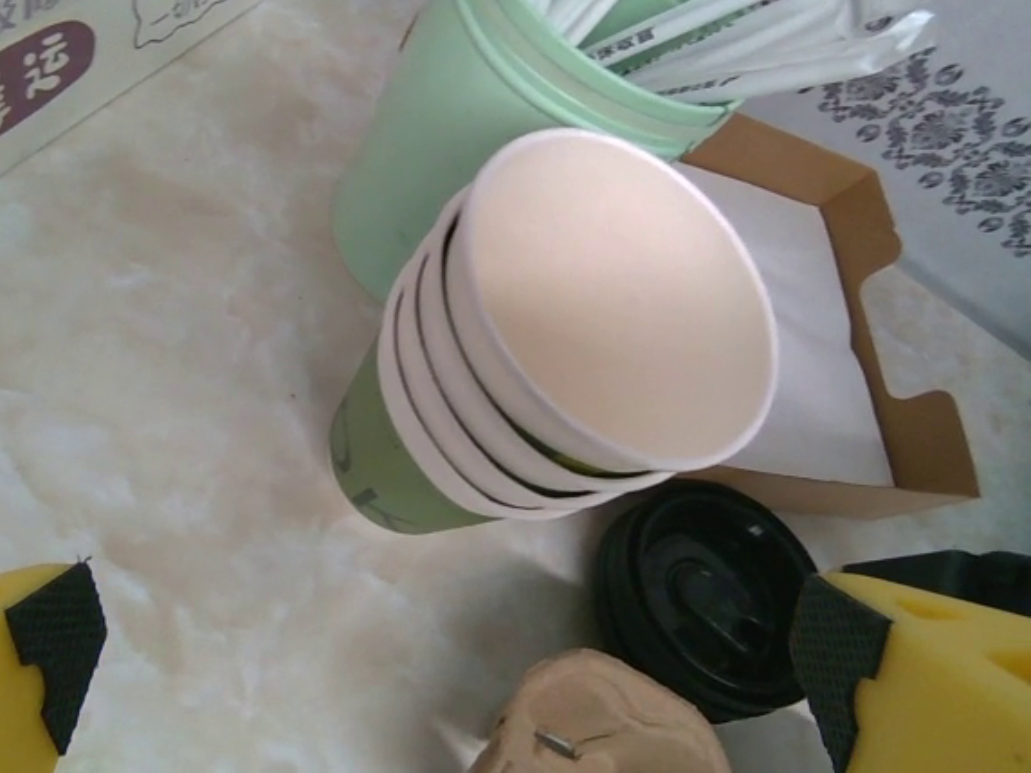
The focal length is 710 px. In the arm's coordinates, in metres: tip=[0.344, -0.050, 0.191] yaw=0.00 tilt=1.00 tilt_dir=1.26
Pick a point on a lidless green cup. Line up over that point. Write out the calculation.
Lidless green cup: pixel (483, 78)
Spot straight below the gripper: (217, 664)
Offset right in the image ≈ 0.034 m
Offset up in the image ≈ 0.158 m
Image right, in the arm's axes = (cos(yaw), sin(yaw)) = (cos(0.00), sin(0.00)) = (1.000, 0.000)
Image up, in the arm's axes = (-sin(yaw), cos(yaw)) = (0.000, 1.000)
Move = offset right × image right + offset up × image up = 0.034 × (1.000, 0.000) + 0.158 × (0.000, 1.000) = (0.034, 0.158) m
Target = tip + move = (0.344, -0.050) + (0.034, 0.158) = (0.378, 0.108) m
Length of the move = √(0.034² + 0.158²) = 0.162 m
Lined up before the move (within 0.02 m)? 0.162 ≥ 0.02, so no
